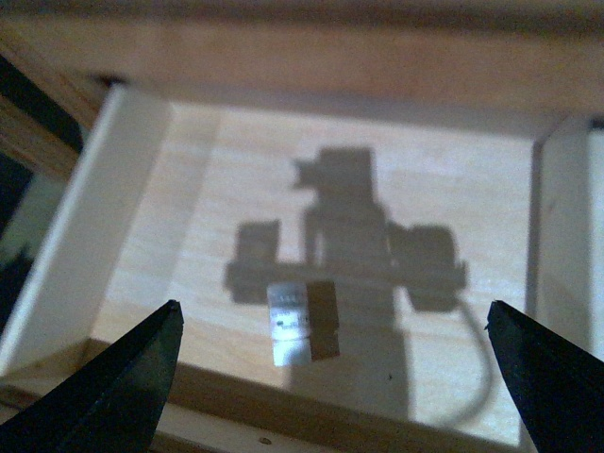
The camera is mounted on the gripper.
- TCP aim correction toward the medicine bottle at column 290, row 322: 1.7 centimetres to the left; 12.7 centimetres down
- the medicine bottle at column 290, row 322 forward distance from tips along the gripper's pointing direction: 13.0 centimetres
